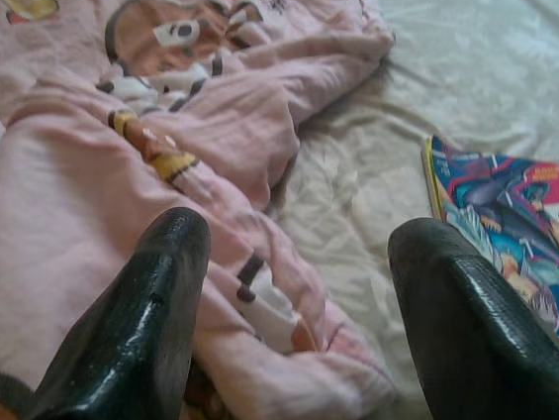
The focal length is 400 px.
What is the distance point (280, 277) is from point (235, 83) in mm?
201

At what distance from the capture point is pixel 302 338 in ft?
0.754

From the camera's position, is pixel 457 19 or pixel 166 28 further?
pixel 457 19

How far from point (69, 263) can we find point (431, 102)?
1.419 feet

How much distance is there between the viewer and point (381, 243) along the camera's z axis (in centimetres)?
33.3

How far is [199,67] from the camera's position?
41.1cm

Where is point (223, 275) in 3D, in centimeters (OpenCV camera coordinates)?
(-3.1, 3.6, 21.7)

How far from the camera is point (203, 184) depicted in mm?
269

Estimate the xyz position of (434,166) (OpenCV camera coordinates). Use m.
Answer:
(0.146, -0.040, 0.381)

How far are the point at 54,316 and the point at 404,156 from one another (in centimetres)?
33.9

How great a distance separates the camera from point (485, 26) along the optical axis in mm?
657

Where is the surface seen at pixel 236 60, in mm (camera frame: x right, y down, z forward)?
(-45, -155, 421)

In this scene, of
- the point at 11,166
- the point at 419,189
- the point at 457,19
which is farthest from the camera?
the point at 457,19

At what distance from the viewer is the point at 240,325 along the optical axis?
19.8 centimetres

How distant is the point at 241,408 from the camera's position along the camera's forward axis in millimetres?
180

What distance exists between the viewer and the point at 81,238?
0.224 metres

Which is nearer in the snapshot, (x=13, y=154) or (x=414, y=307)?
(x=414, y=307)

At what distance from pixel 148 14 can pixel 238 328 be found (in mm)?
445

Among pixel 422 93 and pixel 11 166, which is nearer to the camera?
pixel 11 166

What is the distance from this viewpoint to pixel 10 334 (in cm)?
16.8

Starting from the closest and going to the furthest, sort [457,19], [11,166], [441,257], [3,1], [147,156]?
[441,257] < [11,166] < [147,156] < [3,1] < [457,19]

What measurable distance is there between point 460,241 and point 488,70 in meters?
0.573

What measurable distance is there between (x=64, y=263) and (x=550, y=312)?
0.324 m
